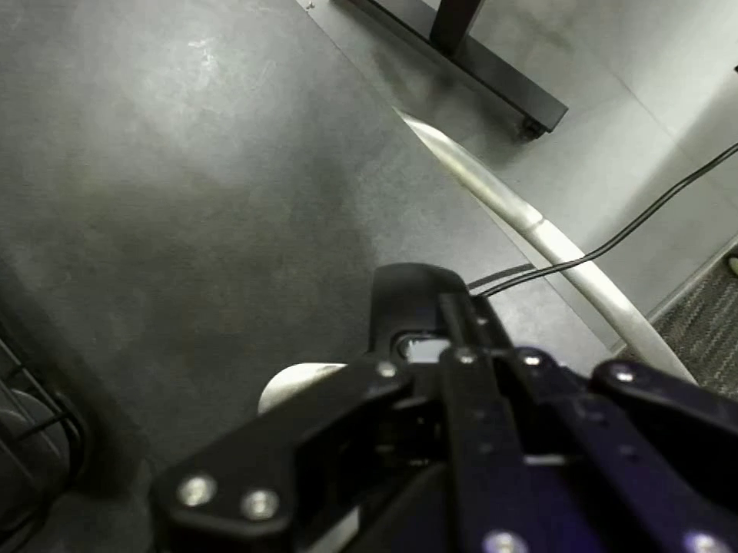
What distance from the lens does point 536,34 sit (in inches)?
50.67

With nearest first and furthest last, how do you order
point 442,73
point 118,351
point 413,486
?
point 413,486 → point 118,351 → point 442,73

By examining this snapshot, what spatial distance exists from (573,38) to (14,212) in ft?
4.131

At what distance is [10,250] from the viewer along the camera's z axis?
1.232 feet

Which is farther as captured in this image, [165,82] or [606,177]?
[606,177]

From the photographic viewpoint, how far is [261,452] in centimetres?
9.4

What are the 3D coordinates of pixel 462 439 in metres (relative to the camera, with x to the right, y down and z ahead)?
(0.015, 0.026, 0.091)

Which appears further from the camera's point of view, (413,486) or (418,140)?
(418,140)

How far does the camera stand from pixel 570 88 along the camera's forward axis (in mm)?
1298

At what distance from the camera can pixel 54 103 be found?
377 mm

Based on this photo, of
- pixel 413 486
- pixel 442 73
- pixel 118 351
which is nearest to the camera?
pixel 413 486

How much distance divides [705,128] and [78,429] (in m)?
1.440

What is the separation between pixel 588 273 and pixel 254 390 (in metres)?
0.289

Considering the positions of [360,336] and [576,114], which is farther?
[576,114]

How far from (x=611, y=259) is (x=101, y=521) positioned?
3.997 ft

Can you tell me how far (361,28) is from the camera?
49.55 inches

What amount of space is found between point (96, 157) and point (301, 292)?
16.4 centimetres

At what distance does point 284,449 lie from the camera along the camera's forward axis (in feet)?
0.309

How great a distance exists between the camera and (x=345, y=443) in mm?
110

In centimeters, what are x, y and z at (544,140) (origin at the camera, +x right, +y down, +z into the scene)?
(40.4, -31.4, 129.9)

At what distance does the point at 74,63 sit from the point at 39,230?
4.50 inches

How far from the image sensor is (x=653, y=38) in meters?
1.299

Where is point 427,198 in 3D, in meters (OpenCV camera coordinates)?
(0.040, -0.054, 0.387)
